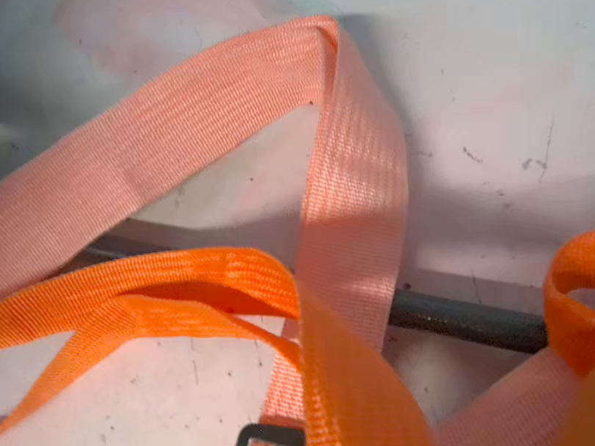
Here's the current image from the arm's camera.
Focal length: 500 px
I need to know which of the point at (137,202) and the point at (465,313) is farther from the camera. The point at (137,202)
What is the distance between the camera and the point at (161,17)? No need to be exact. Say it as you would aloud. Twenty-nine centimetres
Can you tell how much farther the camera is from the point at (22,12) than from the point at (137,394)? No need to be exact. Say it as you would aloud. Eleven centimetres
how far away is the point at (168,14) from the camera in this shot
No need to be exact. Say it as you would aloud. Twenty-nine centimetres
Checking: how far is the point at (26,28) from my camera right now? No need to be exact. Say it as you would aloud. Thirty-two centimetres
